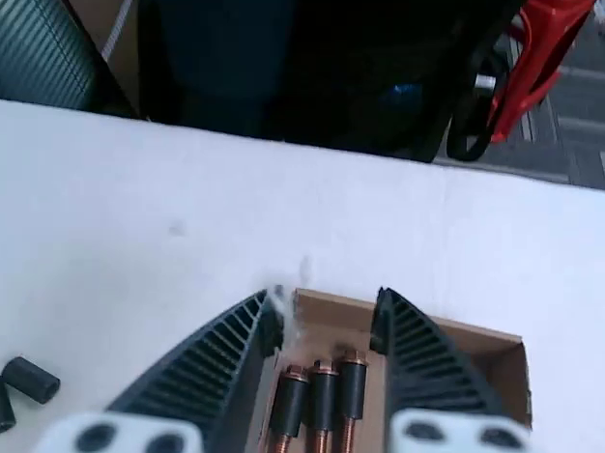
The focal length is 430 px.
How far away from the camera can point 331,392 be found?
273 mm

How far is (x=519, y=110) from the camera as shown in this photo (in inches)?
44.54

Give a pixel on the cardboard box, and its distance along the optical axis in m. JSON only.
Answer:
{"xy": [475, 333], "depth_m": 0.260}

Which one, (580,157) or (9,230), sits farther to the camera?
(580,157)

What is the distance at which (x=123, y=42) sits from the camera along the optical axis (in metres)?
1.27

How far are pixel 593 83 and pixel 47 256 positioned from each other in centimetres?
157.5

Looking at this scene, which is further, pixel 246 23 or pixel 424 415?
pixel 246 23

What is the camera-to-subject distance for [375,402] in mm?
281

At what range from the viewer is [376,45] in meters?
0.48

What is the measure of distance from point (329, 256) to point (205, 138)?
0.470 feet

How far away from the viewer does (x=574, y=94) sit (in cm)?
132.8

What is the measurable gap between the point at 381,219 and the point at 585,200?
6.77 inches

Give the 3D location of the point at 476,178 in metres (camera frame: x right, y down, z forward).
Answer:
(0.141, -0.039, 0.350)

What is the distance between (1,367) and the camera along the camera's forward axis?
0.959 ft

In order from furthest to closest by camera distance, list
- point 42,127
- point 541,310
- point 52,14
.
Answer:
point 52,14, point 42,127, point 541,310

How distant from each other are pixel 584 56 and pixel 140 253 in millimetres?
1595

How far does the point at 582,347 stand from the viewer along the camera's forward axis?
306mm

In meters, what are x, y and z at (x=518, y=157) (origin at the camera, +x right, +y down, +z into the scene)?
(0.607, -0.193, 1.221)
